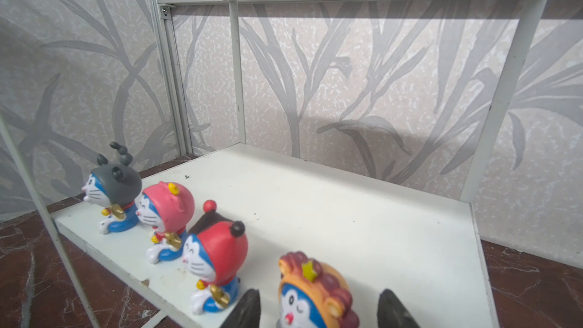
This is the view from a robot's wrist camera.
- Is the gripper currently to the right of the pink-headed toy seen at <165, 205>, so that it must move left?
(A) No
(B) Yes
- B
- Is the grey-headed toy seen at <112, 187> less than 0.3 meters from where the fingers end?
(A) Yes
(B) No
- A
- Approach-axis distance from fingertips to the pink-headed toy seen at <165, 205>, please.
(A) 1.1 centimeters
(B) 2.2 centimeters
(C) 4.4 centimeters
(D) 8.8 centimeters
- C
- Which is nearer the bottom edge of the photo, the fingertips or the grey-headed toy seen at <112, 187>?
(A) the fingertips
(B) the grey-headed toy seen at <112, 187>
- A
